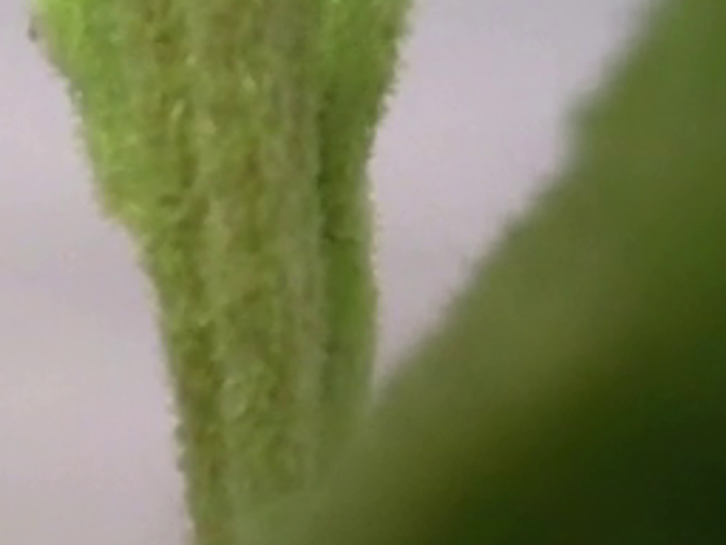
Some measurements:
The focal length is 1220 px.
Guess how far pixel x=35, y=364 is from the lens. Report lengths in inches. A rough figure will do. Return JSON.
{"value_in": 16}
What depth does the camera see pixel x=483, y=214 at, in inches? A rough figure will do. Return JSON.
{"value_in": 16}
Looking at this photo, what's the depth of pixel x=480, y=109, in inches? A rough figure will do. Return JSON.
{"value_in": 16}
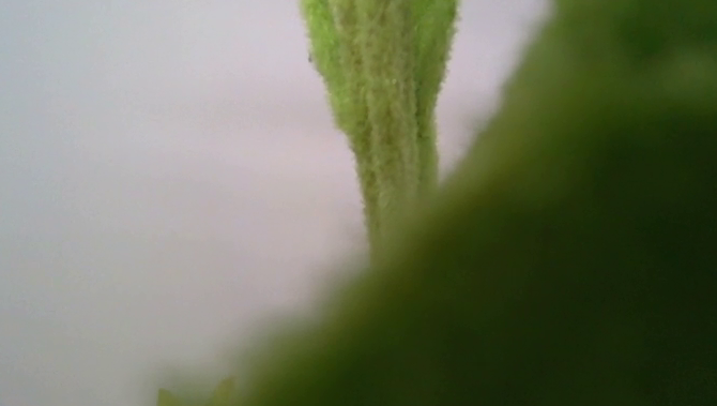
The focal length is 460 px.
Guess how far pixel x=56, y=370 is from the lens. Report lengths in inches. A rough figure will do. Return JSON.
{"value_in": 20}
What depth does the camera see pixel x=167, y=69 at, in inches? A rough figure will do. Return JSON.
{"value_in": 15}
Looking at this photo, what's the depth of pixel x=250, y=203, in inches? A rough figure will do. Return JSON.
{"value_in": 17}
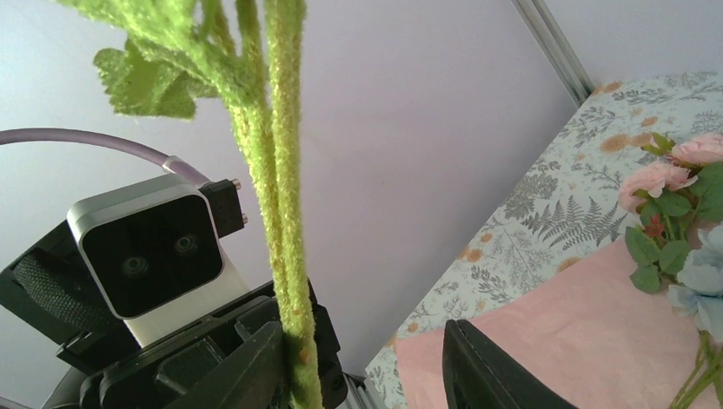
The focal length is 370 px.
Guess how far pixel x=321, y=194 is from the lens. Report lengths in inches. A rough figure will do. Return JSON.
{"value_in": 24}
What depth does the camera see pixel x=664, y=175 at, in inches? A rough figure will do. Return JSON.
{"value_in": 17}
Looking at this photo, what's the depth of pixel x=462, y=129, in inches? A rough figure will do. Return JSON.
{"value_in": 26}
